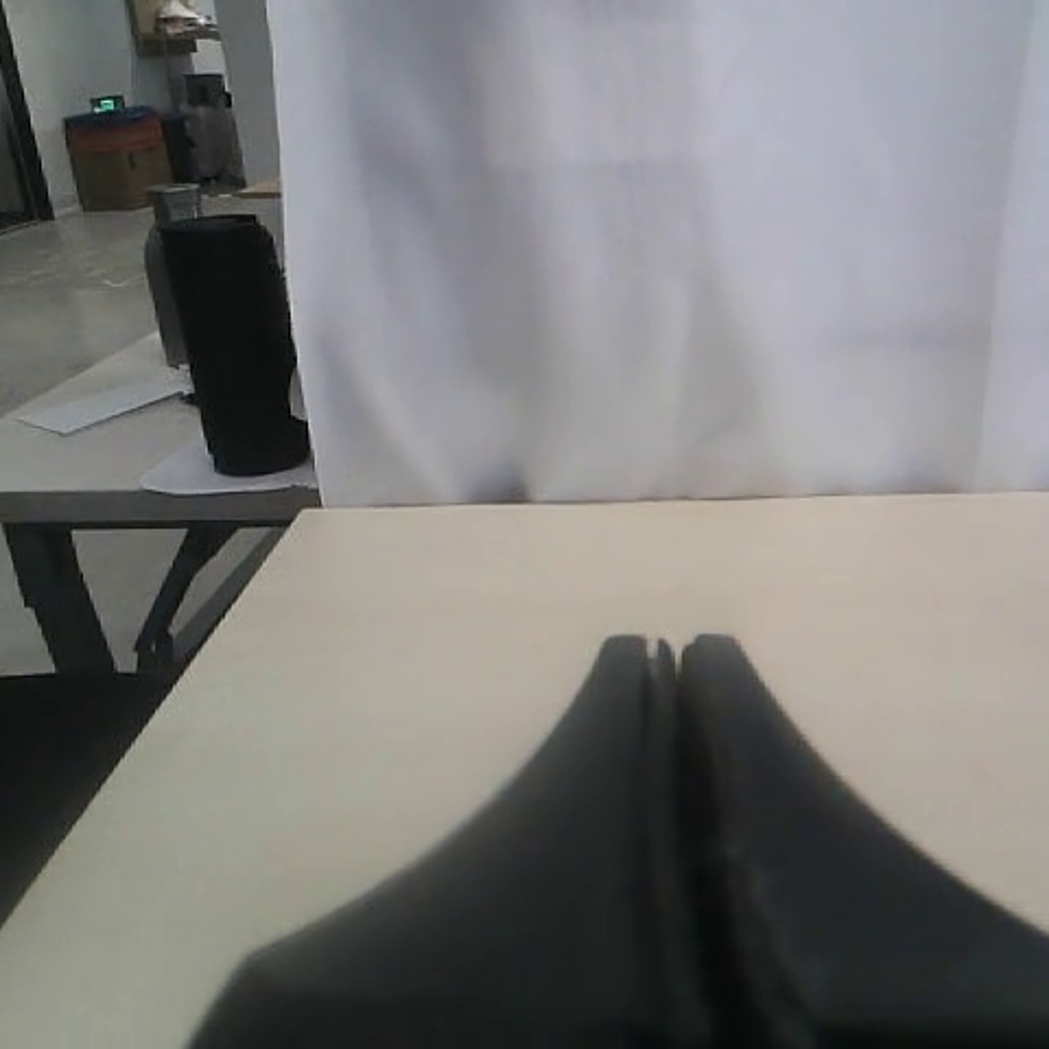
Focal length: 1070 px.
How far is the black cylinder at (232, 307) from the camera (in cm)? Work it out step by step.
Real size ≈ 17.8 cm
Endpoints: (212, 217), (270, 473)
Apparent size = sqrt((270 - 212)^2 + (473 - 217)^2) = 262 px
Distance from the camera = focal length * real size / apparent size = 1070 * 17.8 / 262 = 72.7 cm
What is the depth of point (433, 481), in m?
0.681
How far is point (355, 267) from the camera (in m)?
0.616
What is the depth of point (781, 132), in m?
0.589
